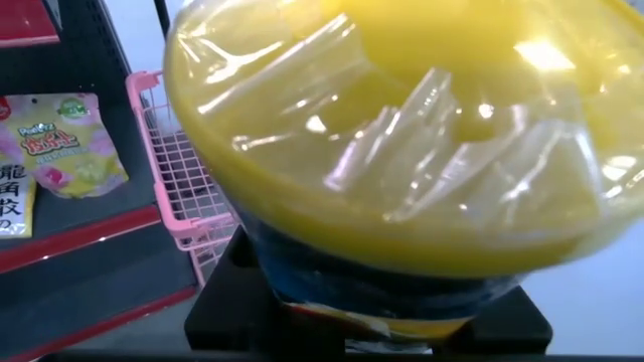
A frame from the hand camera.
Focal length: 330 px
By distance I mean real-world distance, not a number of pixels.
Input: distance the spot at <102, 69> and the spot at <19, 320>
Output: Looks like 69.0 cm.
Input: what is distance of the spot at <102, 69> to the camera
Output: The camera is 67.3 cm from the spot at <102, 69>.
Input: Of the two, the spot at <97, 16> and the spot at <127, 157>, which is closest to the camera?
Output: The spot at <97, 16> is in front.
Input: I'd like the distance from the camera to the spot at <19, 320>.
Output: 86.0 cm or so.
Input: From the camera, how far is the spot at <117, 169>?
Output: The depth is 63.2 cm.
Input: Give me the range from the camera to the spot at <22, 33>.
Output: Close to 31.4 cm.
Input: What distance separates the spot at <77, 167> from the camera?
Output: Depth: 58.6 cm.
